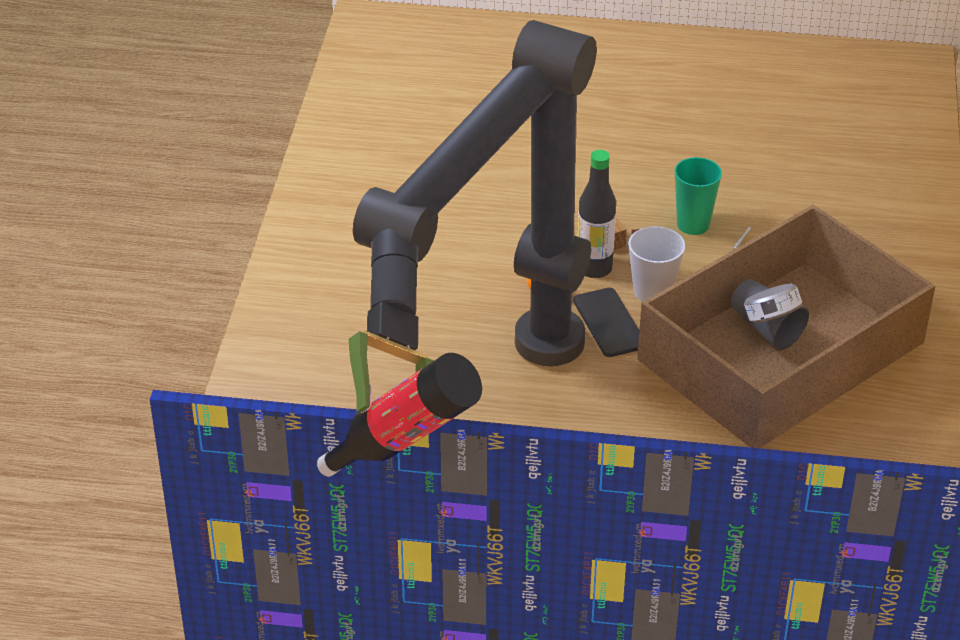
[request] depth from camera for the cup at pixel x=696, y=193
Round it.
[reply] 3.4 metres.
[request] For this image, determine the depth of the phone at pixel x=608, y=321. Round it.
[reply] 3.3 metres.
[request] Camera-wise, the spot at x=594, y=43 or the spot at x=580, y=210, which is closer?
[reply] The spot at x=594, y=43.
